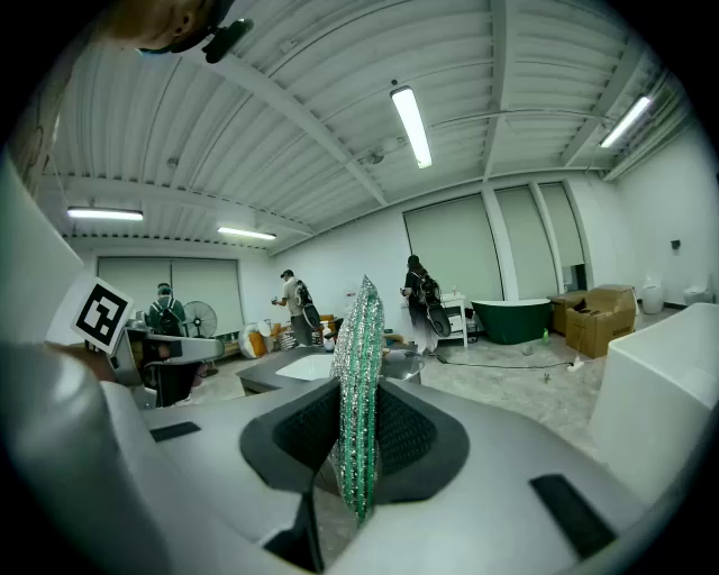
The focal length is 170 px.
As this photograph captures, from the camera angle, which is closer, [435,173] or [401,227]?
[435,173]

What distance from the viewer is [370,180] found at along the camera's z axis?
237.8 centimetres

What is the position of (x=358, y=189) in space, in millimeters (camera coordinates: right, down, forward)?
(-27, -1860, 2739)

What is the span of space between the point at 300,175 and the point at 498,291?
3791 millimetres

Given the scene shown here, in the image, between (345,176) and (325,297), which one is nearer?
(345,176)

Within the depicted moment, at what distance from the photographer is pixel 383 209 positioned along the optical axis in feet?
10.940

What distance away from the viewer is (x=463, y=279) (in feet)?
9.322

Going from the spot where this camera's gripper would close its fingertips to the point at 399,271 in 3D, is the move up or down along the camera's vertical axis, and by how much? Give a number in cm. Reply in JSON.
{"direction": "up", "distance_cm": 49.1}

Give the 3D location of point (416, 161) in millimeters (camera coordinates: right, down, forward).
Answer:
(850, -2020, 2127)

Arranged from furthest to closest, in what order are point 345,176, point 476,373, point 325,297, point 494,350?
point 325,297 > point 345,176 > point 494,350 > point 476,373

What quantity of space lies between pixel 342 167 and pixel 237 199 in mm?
1744

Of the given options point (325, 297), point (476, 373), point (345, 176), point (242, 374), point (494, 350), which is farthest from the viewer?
point (325, 297)

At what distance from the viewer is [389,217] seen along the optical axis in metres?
3.295

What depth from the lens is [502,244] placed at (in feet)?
7.796

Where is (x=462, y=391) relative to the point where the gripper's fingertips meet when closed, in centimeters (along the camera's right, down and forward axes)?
(97.2, 87.6, 122.7)

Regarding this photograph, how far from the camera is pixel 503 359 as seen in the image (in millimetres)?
1623

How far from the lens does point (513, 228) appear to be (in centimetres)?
232.7

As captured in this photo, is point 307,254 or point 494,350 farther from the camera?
point 307,254

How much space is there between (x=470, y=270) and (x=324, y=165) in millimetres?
2963

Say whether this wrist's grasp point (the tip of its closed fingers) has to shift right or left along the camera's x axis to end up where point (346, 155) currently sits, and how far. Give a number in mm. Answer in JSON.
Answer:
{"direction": "left", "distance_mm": 163}

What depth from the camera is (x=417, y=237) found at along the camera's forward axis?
315.3 centimetres

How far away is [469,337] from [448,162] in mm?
2906

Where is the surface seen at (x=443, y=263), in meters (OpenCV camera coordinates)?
(1.561, -0.569, 2.985)

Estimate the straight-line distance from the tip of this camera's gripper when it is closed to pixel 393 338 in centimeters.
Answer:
132.9

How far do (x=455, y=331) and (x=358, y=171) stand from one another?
274.9 cm

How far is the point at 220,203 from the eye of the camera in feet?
6.644

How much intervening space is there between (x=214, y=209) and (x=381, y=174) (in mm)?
2692
